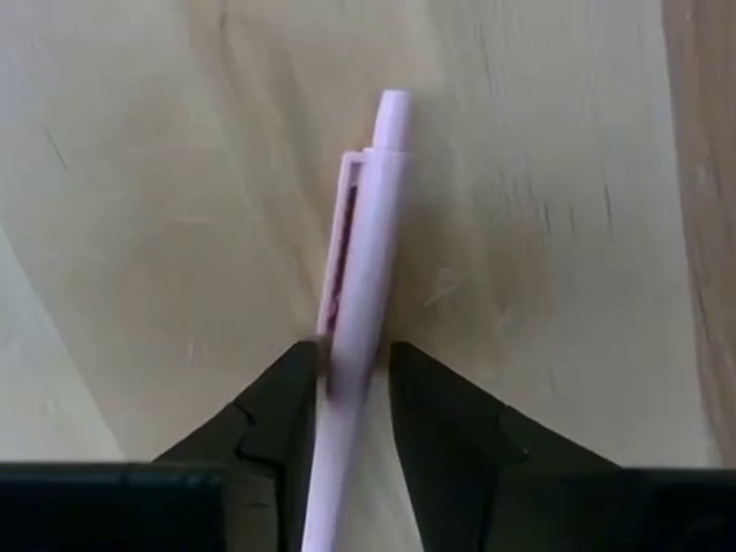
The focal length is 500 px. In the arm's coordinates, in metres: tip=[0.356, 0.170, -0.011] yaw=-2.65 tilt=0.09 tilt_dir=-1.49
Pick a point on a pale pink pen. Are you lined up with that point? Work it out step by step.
Pale pink pen: pixel (356, 261)
Spot straight below the gripper: (360, 367)
Error right in the image ≈ -0.002 m
Error up in the image ≈ 0.026 m
Image right, in the arm's axes = (cos(yaw), sin(yaw)) = (cos(-2.65), sin(-2.65)) = (-0.882, -0.472)
Image up, in the arm's axes = (-sin(yaw), cos(yaw)) = (0.472, -0.882)
Move = error right × image right + error up × image up = -0.002 × (-0.882, -0.472) + 0.026 × (0.472, -0.882) = (0.014, -0.022) m
Target = tip + move = (0.356, 0.170) + (0.014, -0.022) = (0.370, 0.148) m
Distance to move = √(0.014² + (-0.022)²) = 0.026 m
Lined up (within 0.02 m)? 0.026 ≥ 0.02, so no
